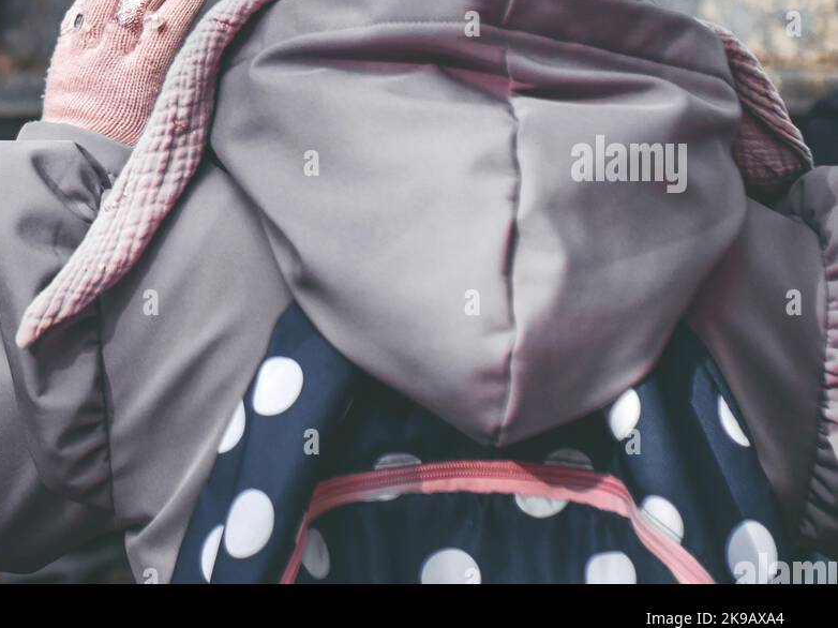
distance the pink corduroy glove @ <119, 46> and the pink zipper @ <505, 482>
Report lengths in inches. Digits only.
12.8
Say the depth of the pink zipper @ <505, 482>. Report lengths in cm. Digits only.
132.6
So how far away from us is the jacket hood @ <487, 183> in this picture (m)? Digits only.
1.282
